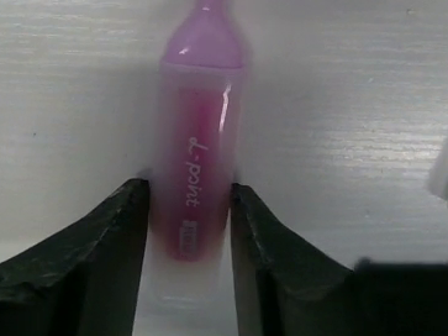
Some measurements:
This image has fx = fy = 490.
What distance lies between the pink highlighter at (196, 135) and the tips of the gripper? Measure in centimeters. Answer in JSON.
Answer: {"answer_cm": 2.3}
